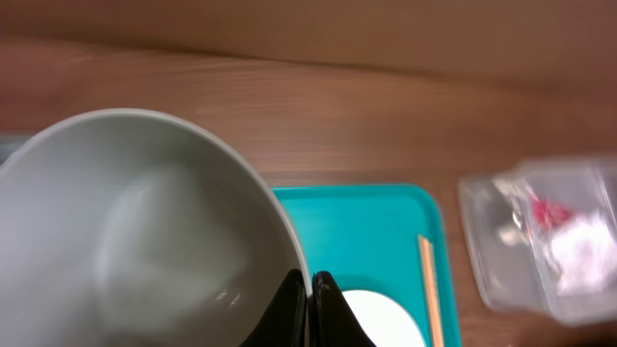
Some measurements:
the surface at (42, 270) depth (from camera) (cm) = 11
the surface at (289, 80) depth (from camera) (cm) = 44
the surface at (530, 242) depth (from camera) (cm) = 48
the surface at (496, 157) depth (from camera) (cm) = 51
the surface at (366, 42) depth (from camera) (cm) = 42
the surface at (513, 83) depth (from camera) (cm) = 56
